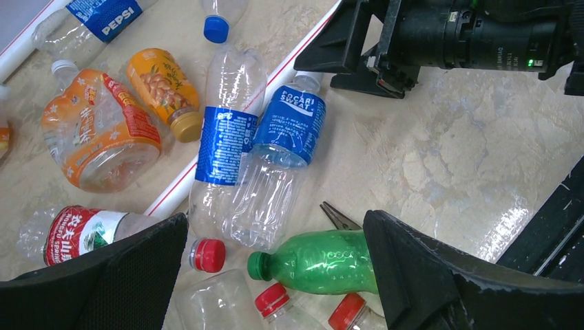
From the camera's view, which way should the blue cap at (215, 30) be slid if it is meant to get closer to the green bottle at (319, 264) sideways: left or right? right
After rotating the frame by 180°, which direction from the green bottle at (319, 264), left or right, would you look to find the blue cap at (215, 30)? right
